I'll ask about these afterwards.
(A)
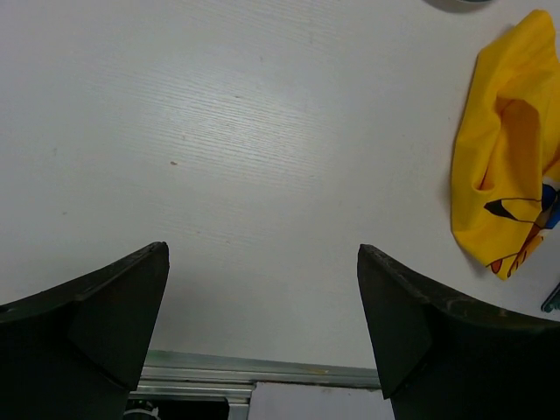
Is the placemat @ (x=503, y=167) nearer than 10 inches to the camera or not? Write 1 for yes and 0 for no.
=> 0
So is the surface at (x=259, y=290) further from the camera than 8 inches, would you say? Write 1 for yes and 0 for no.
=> 1
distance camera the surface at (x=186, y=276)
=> 15 inches
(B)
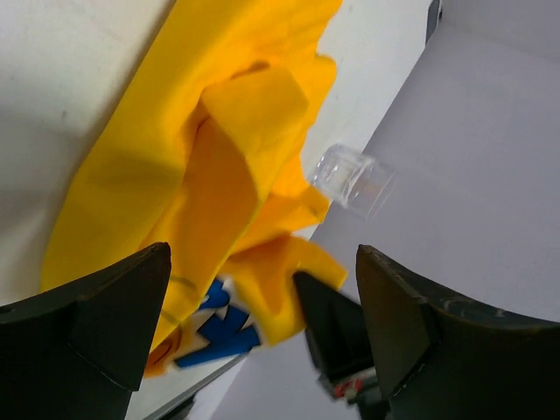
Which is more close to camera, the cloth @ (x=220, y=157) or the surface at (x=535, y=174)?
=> The cloth @ (x=220, y=157)
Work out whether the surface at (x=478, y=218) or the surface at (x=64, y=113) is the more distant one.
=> The surface at (x=478, y=218)
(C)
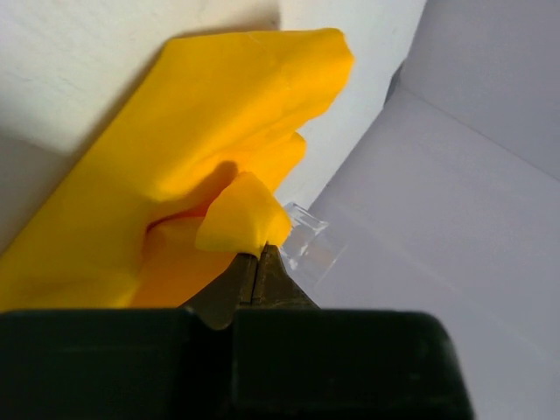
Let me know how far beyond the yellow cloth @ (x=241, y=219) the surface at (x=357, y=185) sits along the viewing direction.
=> 19 inches
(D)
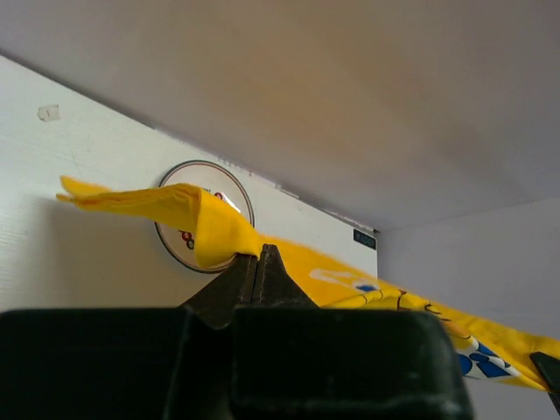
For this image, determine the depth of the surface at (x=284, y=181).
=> 30 inches
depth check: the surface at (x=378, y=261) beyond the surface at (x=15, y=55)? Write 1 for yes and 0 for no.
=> 1
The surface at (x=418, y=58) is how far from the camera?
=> 16 inches
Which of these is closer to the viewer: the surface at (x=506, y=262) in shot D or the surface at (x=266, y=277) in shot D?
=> The surface at (x=266, y=277) in shot D
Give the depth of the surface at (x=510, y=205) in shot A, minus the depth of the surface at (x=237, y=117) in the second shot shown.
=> 11 inches
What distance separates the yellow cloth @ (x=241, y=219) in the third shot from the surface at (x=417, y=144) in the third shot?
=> 22 inches
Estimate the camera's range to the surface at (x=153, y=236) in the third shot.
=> 6 inches
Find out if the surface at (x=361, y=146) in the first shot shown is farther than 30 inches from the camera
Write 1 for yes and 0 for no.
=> 0
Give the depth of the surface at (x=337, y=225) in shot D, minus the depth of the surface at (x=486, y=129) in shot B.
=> 12 inches
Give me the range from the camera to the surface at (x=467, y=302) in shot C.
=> 23 inches
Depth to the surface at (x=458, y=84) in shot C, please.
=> 20 inches
